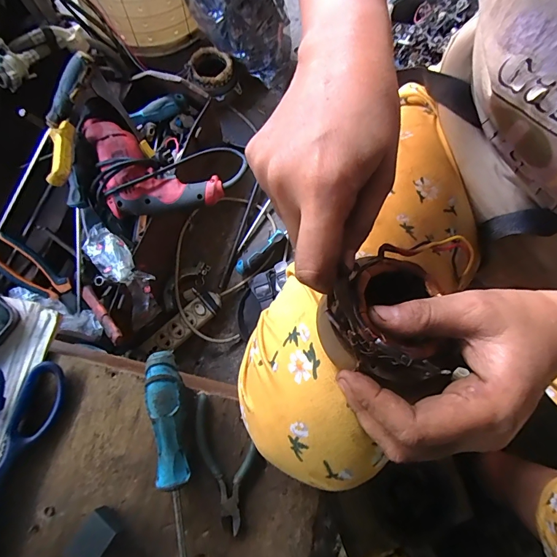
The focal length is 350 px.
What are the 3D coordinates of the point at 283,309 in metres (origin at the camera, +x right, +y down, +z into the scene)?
(0.004, 0.023, 0.261)

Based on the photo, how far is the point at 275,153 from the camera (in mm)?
178

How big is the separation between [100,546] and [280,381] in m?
0.215

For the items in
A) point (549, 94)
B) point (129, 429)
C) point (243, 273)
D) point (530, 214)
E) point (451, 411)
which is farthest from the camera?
point (243, 273)

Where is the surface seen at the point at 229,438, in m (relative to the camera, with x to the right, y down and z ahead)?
(-0.045, 0.147, 0.323)

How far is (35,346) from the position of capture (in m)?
0.331

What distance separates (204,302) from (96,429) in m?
0.336

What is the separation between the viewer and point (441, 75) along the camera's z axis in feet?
1.168

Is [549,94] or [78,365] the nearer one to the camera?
[549,94]

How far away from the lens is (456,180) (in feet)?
1.056

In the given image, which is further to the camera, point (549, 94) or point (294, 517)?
point (294, 517)

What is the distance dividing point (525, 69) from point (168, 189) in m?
0.471

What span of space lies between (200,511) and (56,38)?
67.5cm

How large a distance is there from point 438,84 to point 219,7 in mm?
443

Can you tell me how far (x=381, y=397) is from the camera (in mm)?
172

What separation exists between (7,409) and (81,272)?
0.298m

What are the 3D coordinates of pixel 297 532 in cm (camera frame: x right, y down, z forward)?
(1.6, 22.1, 30.7)

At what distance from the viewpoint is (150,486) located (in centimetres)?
31.3

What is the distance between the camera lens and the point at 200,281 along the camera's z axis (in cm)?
67.5

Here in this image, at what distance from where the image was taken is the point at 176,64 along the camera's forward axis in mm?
829

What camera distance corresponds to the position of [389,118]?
17.4 cm

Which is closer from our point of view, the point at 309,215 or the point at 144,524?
the point at 309,215

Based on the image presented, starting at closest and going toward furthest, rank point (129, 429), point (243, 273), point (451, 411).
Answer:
point (451, 411) < point (129, 429) < point (243, 273)
